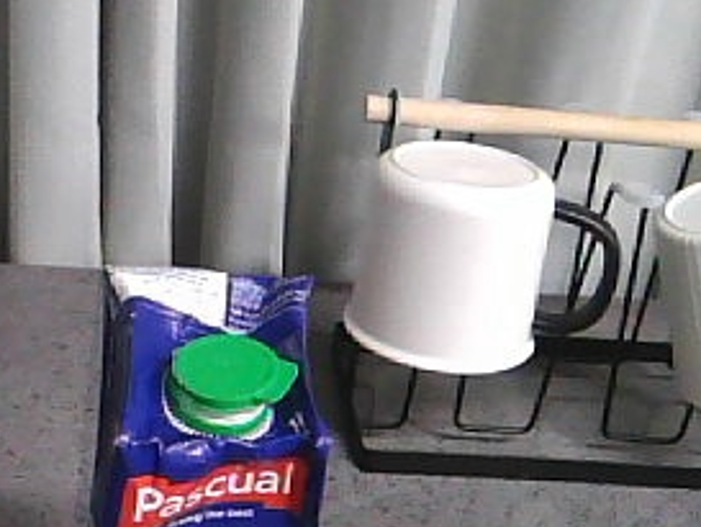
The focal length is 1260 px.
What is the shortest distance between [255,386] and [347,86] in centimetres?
46.5

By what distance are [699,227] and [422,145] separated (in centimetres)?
13.7

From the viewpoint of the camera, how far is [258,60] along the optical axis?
2.492 ft

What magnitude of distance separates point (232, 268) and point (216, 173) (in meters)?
0.07

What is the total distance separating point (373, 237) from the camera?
601 millimetres

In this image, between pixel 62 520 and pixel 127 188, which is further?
pixel 127 188

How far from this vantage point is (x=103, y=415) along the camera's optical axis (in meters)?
0.37

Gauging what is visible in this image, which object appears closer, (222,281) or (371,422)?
(222,281)

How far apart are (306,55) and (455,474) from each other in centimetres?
28.3

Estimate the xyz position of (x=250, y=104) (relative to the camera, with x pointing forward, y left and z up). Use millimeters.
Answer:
(773, 61, 97)

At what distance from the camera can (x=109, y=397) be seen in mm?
364

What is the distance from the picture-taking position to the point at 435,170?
0.59 metres

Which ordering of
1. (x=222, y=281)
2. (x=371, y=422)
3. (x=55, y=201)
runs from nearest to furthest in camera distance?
(x=222, y=281) → (x=371, y=422) → (x=55, y=201)

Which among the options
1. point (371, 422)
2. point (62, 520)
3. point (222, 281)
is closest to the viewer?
point (222, 281)

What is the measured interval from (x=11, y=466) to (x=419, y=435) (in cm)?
21.2

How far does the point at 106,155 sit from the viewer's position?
2.537ft

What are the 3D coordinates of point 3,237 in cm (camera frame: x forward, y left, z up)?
(80.7, 22.4, 1.7)

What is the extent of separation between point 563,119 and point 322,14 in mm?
200

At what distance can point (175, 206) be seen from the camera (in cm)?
82.1

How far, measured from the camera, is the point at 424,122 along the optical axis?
2.033ft

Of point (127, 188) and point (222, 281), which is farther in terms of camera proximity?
point (127, 188)

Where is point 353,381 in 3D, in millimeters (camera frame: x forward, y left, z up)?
(699, -1, -66)

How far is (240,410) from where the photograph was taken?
1.136ft
